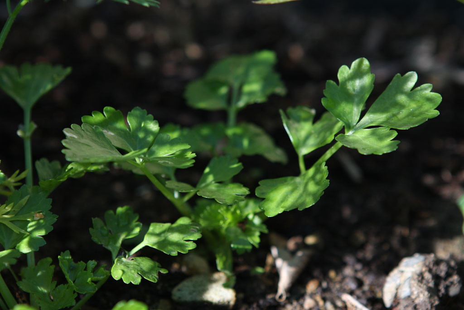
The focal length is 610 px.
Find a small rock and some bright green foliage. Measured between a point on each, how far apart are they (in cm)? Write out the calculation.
Small rock: at (205, 290), depth ≈ 20.8 cm
Bright green foliage: at (124, 139), depth ≈ 18.9 cm
Gap in the image plane ≈ 5.6 cm
Depth gap = 20.8 − 18.9 = 1.9 cm
Distance = √(gap in the image plane² + depth gap²) = √(5.6² + 1.9²) = 5.9 cm
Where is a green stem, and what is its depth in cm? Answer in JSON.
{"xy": [27, 147], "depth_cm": 20.9}
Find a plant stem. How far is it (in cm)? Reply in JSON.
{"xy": [166, 192], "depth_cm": 19.7}
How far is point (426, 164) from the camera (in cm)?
26.8
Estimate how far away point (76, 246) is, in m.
0.224
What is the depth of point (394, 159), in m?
0.269
